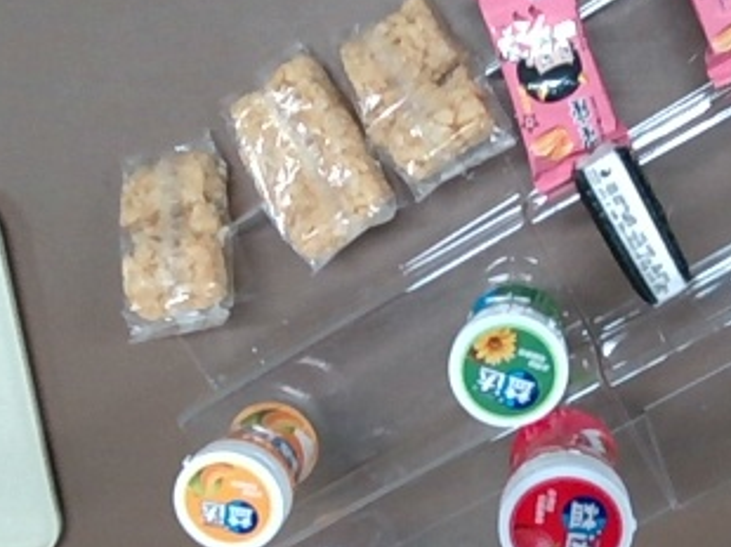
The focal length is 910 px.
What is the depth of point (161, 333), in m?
0.540
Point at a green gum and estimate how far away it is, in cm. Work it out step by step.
Position in the image: (508, 366)
Edge pixels: (488, 423), (531, 308)
Size in pixels = √((531 − 488)² + (423 − 308)²) = 123 px
Real size ≈ 5.7 cm
Distance from the camera = focal length × real size ÷ size in pixels = 910 × 5.7 ÷ 123 = 42.2 cm
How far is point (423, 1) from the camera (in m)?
0.511
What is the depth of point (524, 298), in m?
0.452
